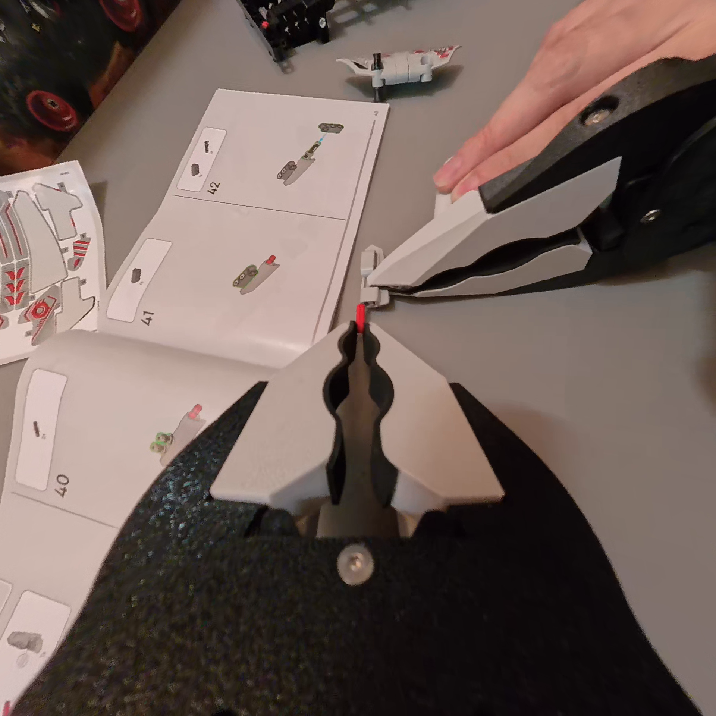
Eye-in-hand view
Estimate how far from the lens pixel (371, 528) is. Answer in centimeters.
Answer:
I'd estimate 13.4 cm.
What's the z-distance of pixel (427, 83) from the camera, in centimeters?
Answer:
Maybe 21.1 cm.
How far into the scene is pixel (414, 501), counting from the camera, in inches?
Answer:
2.7 in.
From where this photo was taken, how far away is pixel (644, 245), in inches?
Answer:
Close to 5.1 in.
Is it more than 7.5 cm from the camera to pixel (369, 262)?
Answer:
yes
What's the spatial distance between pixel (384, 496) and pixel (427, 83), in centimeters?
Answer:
It comes to 26.8 cm.
